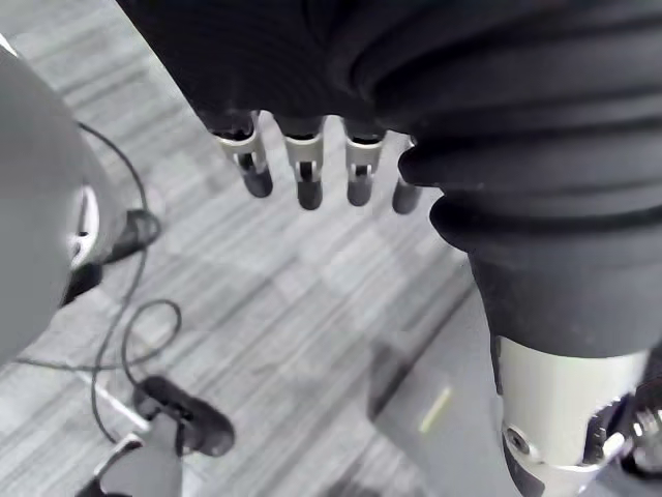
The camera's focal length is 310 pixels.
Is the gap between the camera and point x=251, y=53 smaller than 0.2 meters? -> yes
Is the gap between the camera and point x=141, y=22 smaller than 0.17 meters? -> yes
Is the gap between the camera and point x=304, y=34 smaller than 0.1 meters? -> yes
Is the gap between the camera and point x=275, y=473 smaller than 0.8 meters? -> yes
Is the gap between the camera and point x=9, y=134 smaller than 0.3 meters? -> yes
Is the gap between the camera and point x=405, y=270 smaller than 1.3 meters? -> yes
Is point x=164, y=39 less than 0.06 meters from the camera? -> no
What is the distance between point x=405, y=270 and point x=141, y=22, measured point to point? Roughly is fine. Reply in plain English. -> The distance of point x=405, y=270 from point x=141, y=22 is about 0.68 meters.
